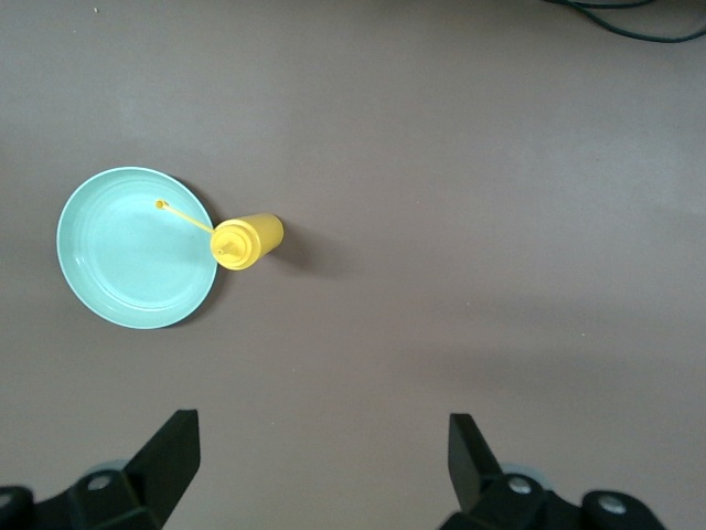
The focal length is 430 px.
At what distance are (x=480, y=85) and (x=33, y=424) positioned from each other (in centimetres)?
73.8

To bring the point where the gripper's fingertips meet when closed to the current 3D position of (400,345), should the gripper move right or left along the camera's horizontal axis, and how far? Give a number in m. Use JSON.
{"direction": "right", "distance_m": 0.069}

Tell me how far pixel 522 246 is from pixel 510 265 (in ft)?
0.090

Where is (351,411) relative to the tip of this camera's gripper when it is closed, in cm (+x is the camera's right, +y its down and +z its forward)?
(0.5, 13.3, 40.7)

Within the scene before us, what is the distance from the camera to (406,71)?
50.2cm

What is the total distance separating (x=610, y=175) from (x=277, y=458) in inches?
22.31

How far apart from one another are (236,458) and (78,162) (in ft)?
1.435

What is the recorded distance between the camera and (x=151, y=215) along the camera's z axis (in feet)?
1.736

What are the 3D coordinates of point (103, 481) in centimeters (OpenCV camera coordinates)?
(-6.3, 5.4, 10.5)

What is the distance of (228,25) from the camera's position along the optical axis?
1.633 ft

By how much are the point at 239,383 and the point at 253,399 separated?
28 millimetres

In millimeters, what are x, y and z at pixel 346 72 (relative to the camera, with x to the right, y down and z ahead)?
(-10, -230, 503)

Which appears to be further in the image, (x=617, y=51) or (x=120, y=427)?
(x=120, y=427)

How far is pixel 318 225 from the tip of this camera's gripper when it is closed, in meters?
0.385

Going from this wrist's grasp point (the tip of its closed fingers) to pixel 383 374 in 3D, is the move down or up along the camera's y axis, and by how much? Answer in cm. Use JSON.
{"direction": "down", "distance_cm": 8.2}

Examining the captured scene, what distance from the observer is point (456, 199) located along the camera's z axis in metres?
0.524

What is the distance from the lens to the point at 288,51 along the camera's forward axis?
19.72 inches

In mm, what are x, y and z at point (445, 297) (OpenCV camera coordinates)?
(113, 39, 543)

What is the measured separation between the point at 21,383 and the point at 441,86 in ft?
2.207

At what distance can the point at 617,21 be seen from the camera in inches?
19.31

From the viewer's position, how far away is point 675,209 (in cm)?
52.1

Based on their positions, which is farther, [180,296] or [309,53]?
[180,296]

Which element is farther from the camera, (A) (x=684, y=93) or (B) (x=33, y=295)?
(B) (x=33, y=295)

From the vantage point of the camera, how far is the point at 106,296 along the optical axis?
538 millimetres

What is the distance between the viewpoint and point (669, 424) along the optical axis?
56.6cm
